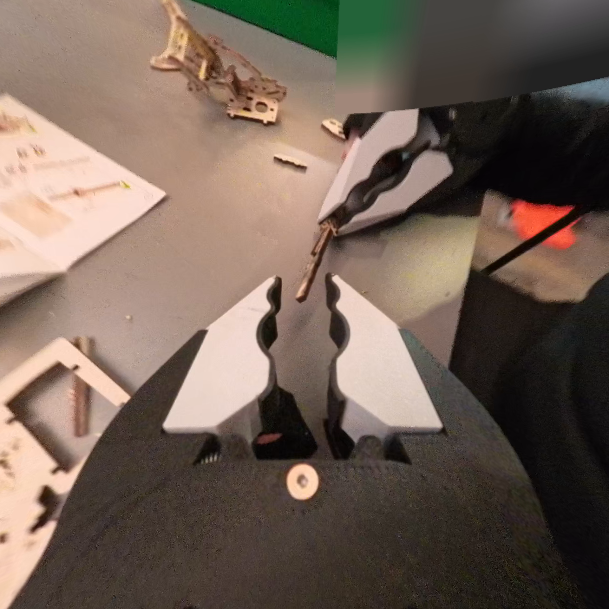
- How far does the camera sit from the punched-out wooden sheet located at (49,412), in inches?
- 5.2 in
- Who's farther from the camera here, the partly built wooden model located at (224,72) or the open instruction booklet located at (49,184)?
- the partly built wooden model
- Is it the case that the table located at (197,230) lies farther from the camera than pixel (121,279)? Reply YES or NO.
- YES
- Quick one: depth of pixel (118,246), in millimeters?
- 178 mm
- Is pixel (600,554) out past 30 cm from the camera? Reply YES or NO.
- NO
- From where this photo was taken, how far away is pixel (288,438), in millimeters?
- 144 mm
